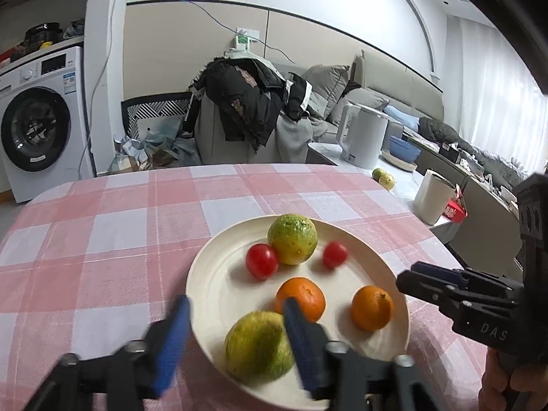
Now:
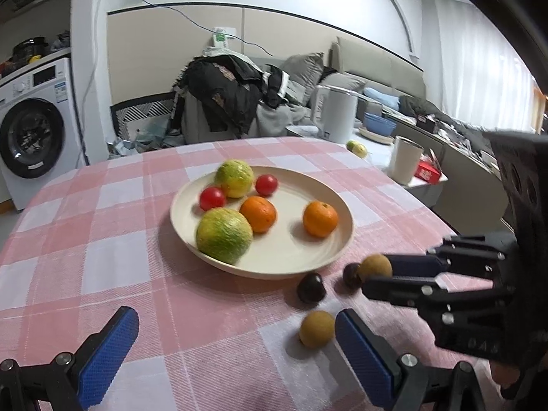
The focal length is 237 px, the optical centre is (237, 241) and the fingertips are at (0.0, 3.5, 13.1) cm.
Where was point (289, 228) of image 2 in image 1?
[335, 312]
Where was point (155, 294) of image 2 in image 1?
[167, 410]
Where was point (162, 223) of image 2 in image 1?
[172, 295]
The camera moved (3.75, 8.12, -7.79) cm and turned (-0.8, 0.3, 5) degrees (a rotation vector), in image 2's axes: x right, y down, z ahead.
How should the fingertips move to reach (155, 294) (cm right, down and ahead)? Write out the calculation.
In image 1: (167, 410)
Lens distortion: too large to triangulate
Estimated depth ≈ 22.5 cm
Right of the camera ≈ -8.2 cm
Down from the camera ≈ 5.4 cm
Offset = (right, down, depth) − fingertips = (-8.2, 5.4, 22.5) − (0.0, 3.5, 13.1) = (-8.2, 1.9, 9.4) cm
Is that point where the fingertips would close? no
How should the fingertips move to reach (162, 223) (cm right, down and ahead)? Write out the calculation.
In image 1: (172, 295)
Lens distortion: small
With the camera's turn undone = (172, 295) rotated by (0.8, -0.3, -5) degrees = (176, 297)
Disparity in y = 297 − 223 = 74 px
Pixels from centre = 297 − 241 = 56 px
Depth = (focal length × move down − pixels from centre × move ahead) ÷ disparity = (237 × 8.12 − 56 × (-7.79)) ÷ 74 = (1924.44 − (-436.24)) ÷ 74 = 2360.68 ÷ 74 = 31.9 cm
Right of the camera ≈ -10.4 cm
Down from the camera ≈ -2.4 cm
Offset = (right, down, depth) − fingertips = (-10.4, -2.4, 31.9) − (0.0, 3.5, 13.1) = (-10.4, -5.9, 18.8) cm
Is that point where the fingertips would close? no
